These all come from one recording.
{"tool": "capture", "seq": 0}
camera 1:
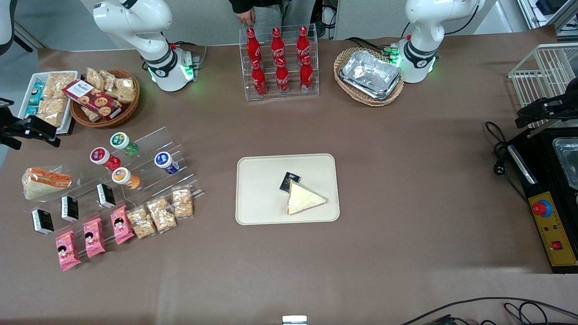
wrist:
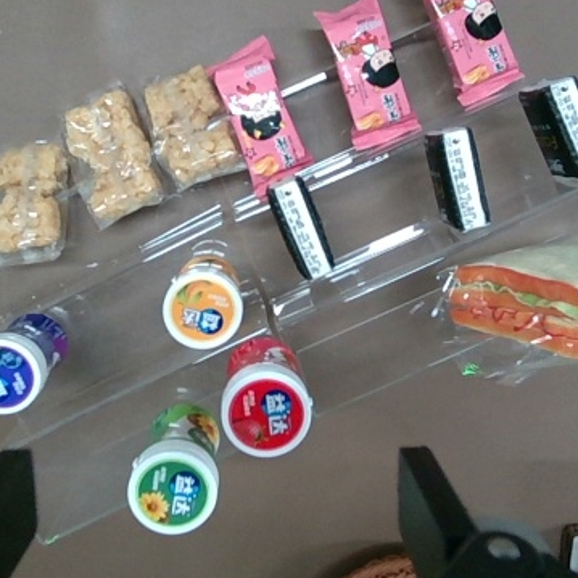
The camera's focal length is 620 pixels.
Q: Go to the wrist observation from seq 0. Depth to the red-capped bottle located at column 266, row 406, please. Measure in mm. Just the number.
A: 371
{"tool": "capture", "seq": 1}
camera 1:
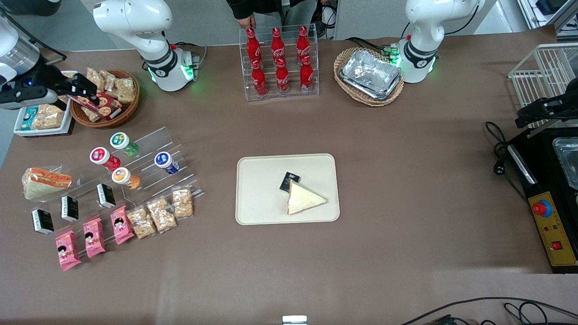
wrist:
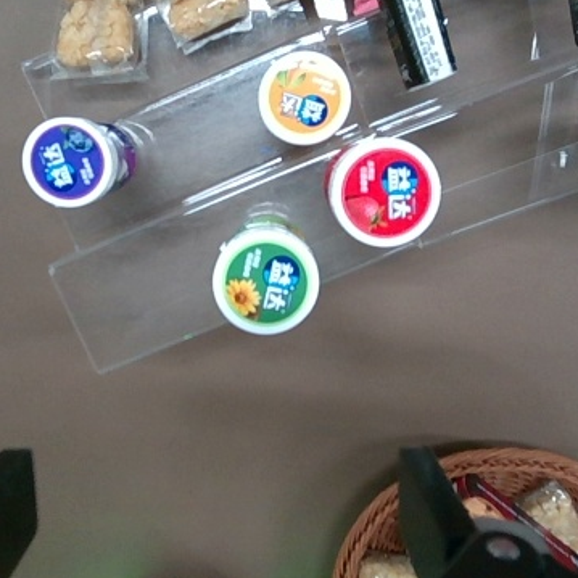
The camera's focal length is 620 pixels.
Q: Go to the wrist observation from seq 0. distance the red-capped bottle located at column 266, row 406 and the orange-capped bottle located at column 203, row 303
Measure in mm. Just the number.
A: 89
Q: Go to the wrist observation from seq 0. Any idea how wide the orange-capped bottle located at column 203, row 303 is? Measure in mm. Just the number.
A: 54
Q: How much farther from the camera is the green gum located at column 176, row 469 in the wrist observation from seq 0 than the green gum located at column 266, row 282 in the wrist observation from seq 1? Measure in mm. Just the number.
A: 58
